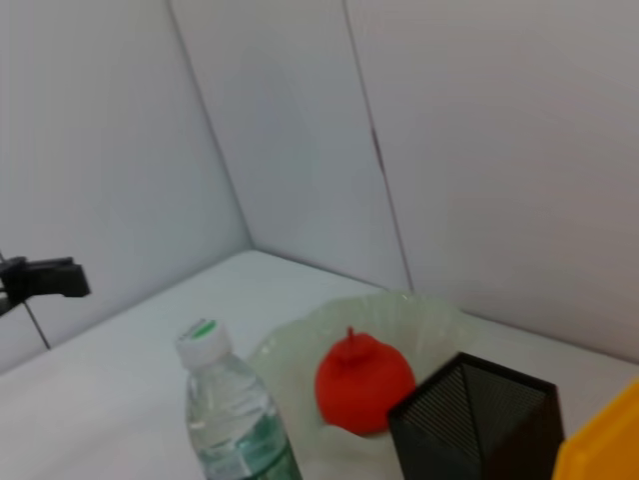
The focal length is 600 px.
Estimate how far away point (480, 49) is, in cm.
48.2
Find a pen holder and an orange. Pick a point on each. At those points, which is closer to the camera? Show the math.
Pen holder: pixel (479, 420), depth ≈ 40.7 cm
Orange: pixel (362, 382), depth ≈ 49.9 cm
Comparison: 40.7 < 49.9
Closer to the camera: pen holder
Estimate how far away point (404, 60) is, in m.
0.551
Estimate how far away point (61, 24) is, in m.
0.796
